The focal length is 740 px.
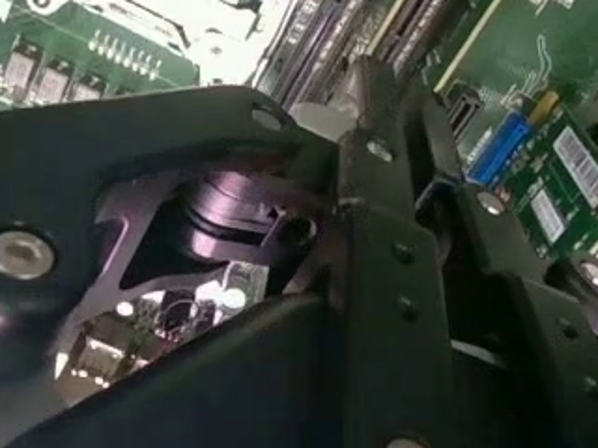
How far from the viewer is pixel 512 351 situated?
9.5cm

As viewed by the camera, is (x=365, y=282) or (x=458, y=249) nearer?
(x=365, y=282)

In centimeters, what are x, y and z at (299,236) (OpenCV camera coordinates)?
(0.0, 0.2, 12.1)

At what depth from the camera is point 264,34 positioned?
0.213 meters

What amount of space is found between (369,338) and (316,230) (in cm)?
4.3

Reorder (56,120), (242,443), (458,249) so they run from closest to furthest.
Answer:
(242,443) < (56,120) < (458,249)

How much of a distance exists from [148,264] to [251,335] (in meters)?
0.031

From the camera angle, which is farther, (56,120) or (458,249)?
(458,249)

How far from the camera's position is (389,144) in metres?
0.130

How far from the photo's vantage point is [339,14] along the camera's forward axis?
8.24 inches

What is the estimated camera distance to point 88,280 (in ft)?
0.248

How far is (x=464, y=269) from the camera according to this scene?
4.55 inches

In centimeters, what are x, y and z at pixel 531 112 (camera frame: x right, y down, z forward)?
(7.0, -3.4, 21.8)

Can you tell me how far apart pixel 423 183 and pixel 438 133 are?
17mm

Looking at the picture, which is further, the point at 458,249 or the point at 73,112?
the point at 458,249

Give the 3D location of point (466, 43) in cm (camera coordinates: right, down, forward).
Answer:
(4.2, -4.6, 18.2)

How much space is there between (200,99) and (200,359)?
4.9 cm

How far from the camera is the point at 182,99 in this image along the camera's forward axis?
4.36 inches

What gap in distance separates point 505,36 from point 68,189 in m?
0.163

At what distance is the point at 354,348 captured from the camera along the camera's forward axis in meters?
0.078

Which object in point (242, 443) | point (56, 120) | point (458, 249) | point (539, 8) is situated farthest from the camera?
point (539, 8)

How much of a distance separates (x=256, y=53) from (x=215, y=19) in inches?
0.63

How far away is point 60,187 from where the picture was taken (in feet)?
0.275
